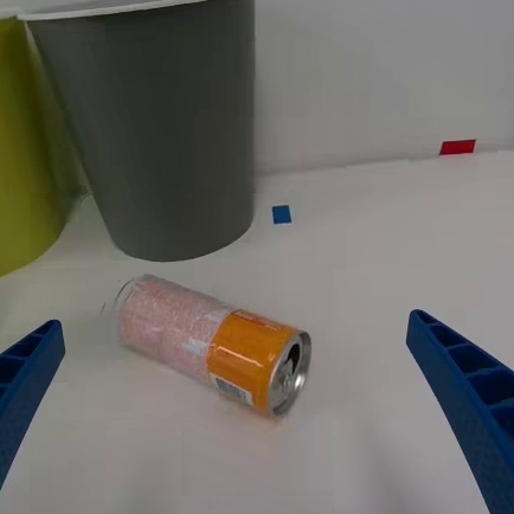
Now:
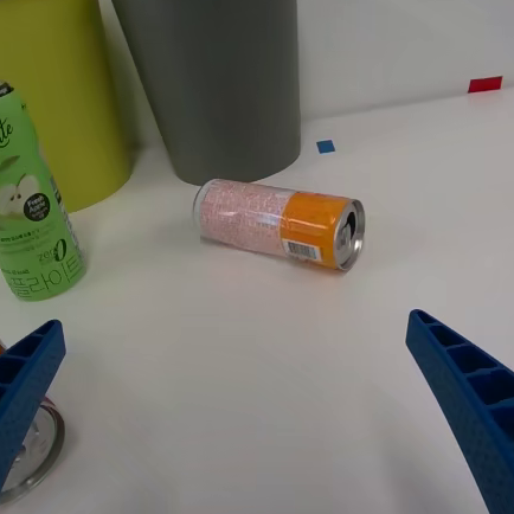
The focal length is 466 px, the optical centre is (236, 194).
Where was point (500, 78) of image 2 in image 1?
[473, 141]
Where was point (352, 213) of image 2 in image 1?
[296, 345]
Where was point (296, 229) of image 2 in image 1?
[227, 362]
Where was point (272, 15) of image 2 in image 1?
[222, 79]
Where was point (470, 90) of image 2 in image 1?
[442, 152]
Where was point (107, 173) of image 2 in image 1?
[28, 237]
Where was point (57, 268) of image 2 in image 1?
out of view
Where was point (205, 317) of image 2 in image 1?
[107, 476]
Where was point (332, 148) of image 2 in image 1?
[288, 218]
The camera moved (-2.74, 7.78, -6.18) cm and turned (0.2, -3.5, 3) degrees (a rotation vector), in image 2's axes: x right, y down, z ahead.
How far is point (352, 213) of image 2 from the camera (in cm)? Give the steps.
In image 1: (296, 345)
Lens distortion: small
With the camera's turn undone = (296, 345) rotated by (-0.2, 3.5, -3) degrees = (333, 344)
Parallax in y = 344 − 213 = 131 px
Pixels from centre = 344 − 194 = 150 px
Depth = (focal length × move down − pixels from centre × move ahead) ÷ parallax = (466 × 7.78 − 150 × (-6.18)) ÷ 131 = (3625.48 − (-927)) ÷ 131 = 4552.48 ÷ 131 = 34.8 cm
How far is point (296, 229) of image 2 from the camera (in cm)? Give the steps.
In image 1: (227, 362)
Lens distortion: small
With the camera's turn undone = (227, 362) rotated by (-0.2, 3.5, -3) degrees = (264, 364)
Parallax in y = 364 − 229 = 135 px
Pixels from centre = 364 − 194 = 170 px
Depth = (focal length × move down − pixels from centre × move ahead) ÷ parallax = (466 × 7.78 − 170 × (-6.18)) ÷ 135 = (3625.48 − (-1050.6)) ÷ 135 = 4676.08 ÷ 135 = 34.6 cm
